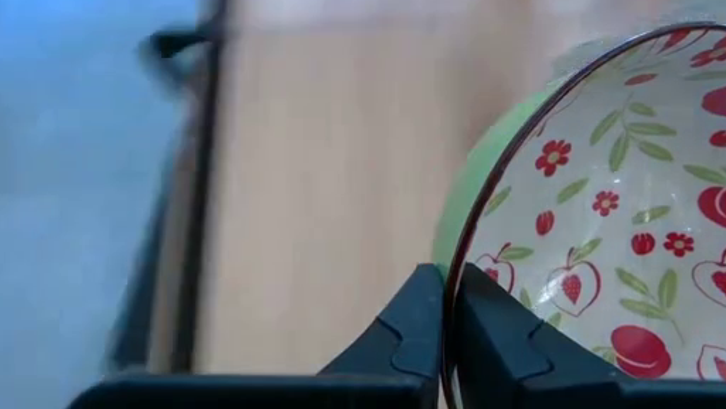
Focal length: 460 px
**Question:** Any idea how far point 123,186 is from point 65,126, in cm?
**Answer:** From point 123,186 to point 65,126 it is 27.7 cm.

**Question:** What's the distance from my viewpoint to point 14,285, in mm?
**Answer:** Point 14,285 has a depth from the camera of 1245 mm.

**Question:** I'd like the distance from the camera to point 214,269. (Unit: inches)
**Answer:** Point 214,269 is at a depth of 14.0 in.

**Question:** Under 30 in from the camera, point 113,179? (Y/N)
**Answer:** N.

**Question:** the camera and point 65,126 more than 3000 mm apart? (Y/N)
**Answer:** N.

